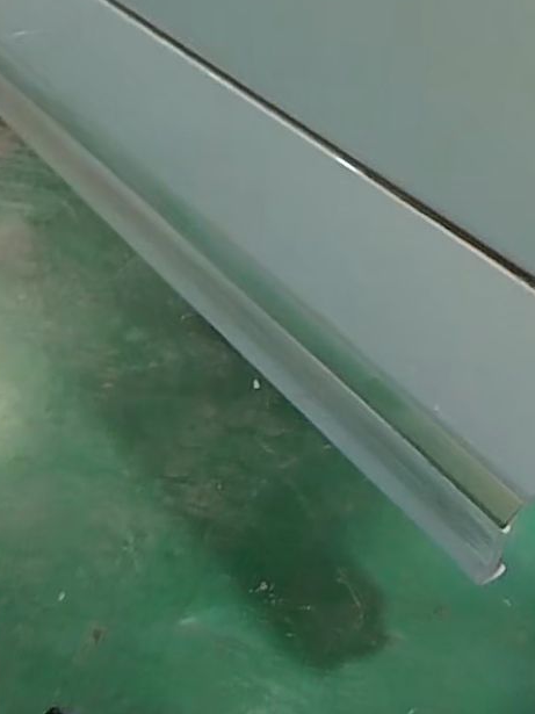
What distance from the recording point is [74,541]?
63.9 centimetres

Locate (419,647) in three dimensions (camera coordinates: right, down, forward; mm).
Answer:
(148, 282, 615)

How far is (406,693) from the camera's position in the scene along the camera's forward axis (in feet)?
1.930

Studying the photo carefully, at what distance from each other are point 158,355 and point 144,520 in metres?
0.209

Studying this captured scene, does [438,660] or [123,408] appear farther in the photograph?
[123,408]

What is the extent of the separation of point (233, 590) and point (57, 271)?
46.8cm

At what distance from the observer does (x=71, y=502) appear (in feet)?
2.186

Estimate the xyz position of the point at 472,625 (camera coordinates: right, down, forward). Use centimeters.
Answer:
(20.4, 26.7, 63.0)

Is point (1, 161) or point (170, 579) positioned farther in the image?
point (1, 161)

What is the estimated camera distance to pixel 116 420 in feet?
2.353

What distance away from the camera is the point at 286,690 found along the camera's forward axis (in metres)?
0.582

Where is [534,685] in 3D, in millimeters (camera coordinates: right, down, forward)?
(253, 312, 598)

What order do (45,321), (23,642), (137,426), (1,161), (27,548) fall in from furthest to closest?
(1,161) > (45,321) > (137,426) > (27,548) > (23,642)

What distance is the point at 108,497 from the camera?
2.204ft

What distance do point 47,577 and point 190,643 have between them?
154 mm

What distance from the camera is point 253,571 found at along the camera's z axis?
2.101 feet

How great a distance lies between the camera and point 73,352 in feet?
2.524

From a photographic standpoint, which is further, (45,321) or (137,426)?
(45,321)

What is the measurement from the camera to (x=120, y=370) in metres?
0.757

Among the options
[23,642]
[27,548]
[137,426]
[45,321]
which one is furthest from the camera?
[45,321]

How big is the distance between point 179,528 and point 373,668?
0.233 meters

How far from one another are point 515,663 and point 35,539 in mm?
487

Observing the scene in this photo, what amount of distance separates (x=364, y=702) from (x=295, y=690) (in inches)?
2.56
